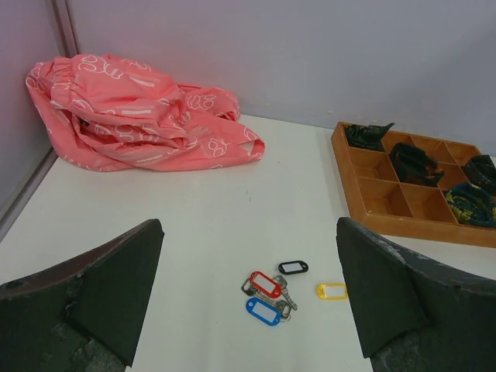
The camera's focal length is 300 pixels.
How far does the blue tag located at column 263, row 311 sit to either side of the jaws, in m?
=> 0.017 m to the right.
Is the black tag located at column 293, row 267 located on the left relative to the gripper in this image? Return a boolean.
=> False
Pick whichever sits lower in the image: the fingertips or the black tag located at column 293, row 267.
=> The black tag located at column 293, row 267.
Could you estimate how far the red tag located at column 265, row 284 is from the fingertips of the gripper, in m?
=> 0.298 m.
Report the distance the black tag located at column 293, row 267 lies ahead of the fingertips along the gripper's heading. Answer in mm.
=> 110 mm.
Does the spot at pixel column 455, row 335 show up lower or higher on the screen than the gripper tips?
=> Lower.
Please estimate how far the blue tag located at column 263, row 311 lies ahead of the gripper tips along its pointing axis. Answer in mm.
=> 45 mm.
